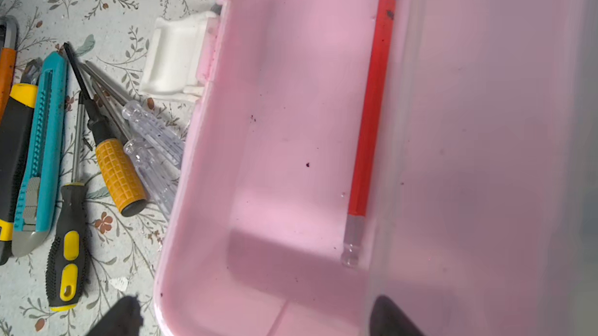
[request] Looking at the gripper, is the pink tool kit box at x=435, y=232 off to its left or its right? Tell me briefly.
[reply] Right, as far as I can tell.
[request] Looking at the image, how far left or right of the fingertips is the frosted lid? Tell me briefly.
[reply] From here, 16 centimeters to the right.
[request] Project the fingertip-to-frosted lid vector onto the approach axis: how long is it? Tell me briefly.
[reply] The frosted lid: 6 centimeters.
